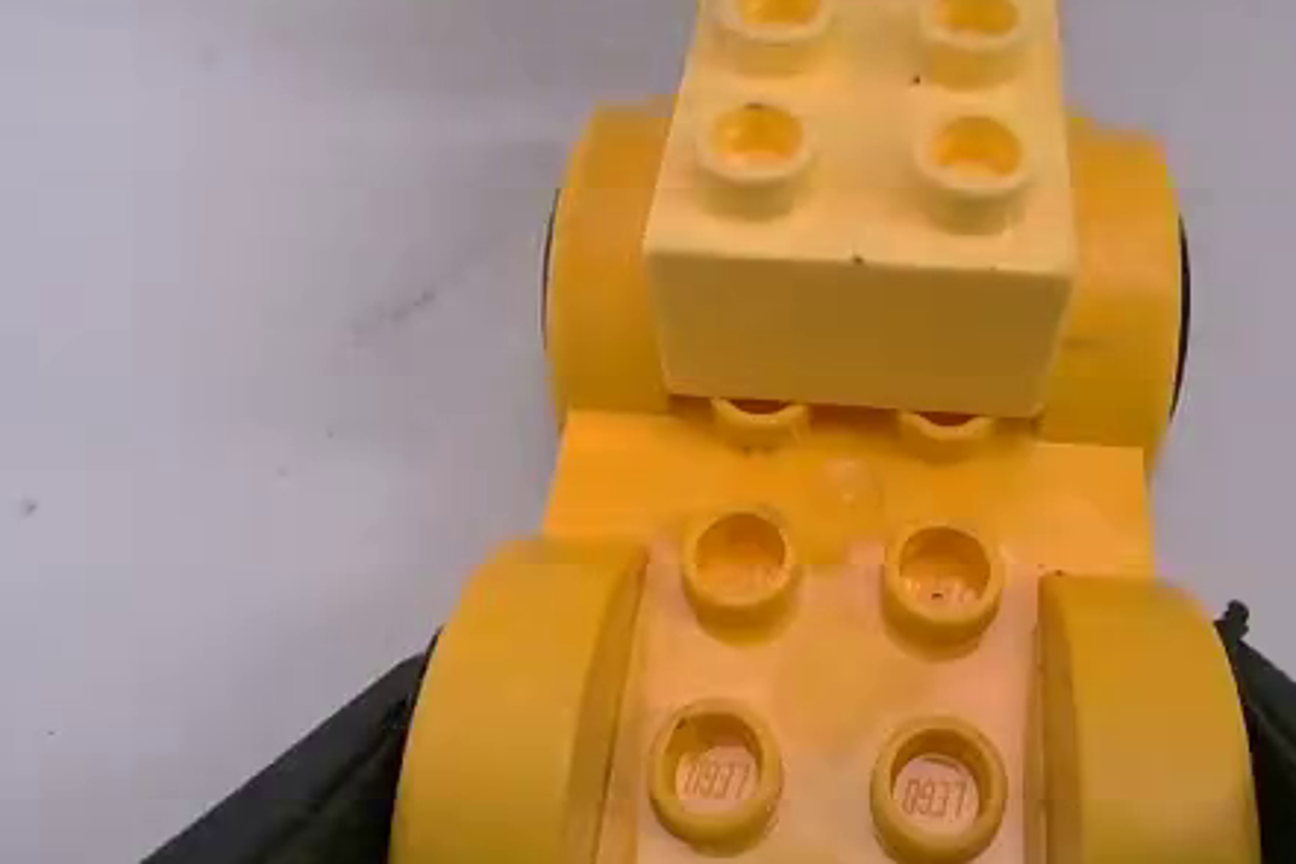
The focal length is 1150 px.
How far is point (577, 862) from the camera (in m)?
0.075
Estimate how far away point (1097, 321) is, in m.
0.098
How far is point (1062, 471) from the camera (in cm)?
9.9
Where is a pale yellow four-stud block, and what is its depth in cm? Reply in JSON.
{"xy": [862, 336], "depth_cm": 9.0}
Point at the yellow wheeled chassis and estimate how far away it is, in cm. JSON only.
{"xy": [527, 780], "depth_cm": 7.3}
